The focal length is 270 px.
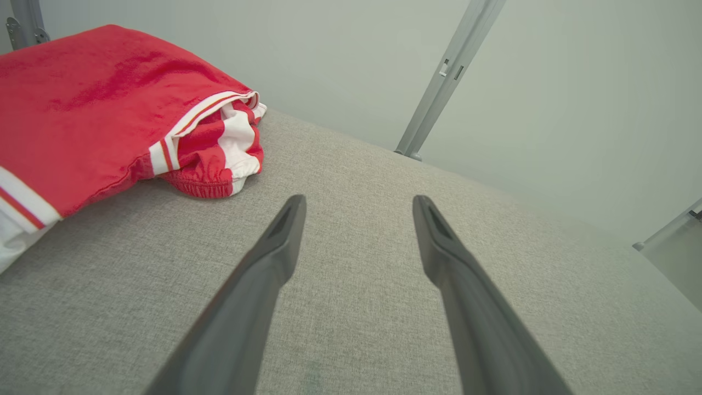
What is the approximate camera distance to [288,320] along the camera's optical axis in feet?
0.580

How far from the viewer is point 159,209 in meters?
0.204

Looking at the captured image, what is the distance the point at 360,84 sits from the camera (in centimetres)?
65.0

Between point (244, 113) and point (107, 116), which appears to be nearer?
point (107, 116)

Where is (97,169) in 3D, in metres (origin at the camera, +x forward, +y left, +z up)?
(0.167, 0.162, 0.014)

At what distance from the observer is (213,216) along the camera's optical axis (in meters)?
0.215

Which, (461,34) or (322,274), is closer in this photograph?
(322,274)

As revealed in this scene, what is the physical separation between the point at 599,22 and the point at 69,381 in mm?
877

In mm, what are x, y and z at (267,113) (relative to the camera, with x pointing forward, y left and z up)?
(376, 116, 107)

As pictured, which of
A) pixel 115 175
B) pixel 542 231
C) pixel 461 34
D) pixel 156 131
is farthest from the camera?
pixel 461 34

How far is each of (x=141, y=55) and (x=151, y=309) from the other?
0.727ft

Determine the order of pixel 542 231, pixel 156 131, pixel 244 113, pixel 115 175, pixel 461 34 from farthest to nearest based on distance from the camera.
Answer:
1. pixel 461 34
2. pixel 542 231
3. pixel 244 113
4. pixel 156 131
5. pixel 115 175

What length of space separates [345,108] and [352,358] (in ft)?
1.982

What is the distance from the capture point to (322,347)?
0.563 feet

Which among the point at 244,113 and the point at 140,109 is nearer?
the point at 140,109

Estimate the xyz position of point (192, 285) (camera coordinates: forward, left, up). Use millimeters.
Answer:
(172, 102, -62)

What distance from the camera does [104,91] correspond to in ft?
0.706

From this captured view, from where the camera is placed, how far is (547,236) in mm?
383

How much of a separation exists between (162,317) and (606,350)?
37.9cm

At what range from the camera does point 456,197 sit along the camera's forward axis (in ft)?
1.211

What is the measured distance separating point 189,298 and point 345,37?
1.939 feet

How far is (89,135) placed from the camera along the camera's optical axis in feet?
0.609

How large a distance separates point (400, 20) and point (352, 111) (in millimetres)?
228
